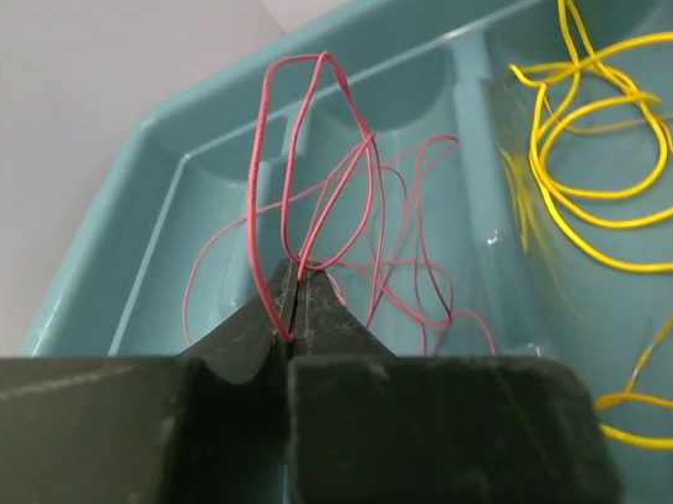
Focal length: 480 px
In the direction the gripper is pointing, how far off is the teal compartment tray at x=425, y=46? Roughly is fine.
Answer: 19 cm
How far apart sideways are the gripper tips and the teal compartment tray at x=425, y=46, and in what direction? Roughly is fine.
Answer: right 7 cm
